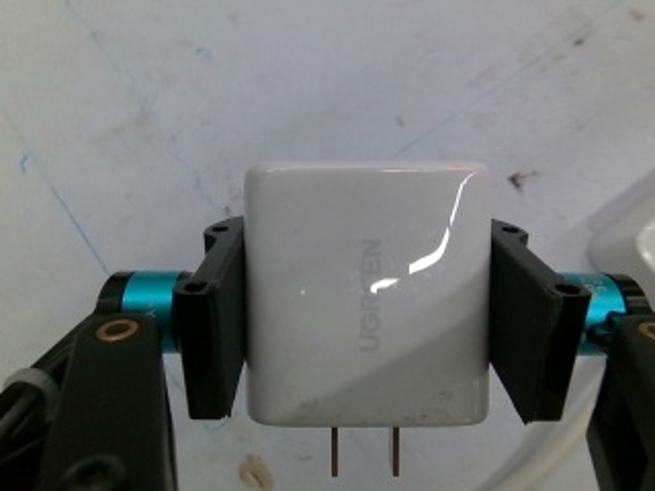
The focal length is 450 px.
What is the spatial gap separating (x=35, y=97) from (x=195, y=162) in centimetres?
8.0

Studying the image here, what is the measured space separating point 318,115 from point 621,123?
0.453ft

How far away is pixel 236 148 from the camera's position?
0.643 ft

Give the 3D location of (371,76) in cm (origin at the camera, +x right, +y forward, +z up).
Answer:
(2.0, 20.3, 7.7)

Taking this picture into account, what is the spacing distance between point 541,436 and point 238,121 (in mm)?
183

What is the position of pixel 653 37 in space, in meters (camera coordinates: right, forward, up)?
(0.154, 0.210, 0.098)

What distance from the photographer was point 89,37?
7.97 inches

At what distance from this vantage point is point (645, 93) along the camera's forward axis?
205 mm

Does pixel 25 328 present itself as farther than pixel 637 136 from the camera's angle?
No

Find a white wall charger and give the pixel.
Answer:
(363, 293)

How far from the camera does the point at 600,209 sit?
0.643ft

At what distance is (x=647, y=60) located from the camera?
208 millimetres

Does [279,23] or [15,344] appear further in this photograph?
[279,23]

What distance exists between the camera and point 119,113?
0.646ft

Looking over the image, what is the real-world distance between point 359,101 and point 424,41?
43mm

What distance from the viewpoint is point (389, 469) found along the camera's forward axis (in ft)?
0.579

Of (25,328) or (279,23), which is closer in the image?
(25,328)

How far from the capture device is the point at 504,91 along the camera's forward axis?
0.669 ft
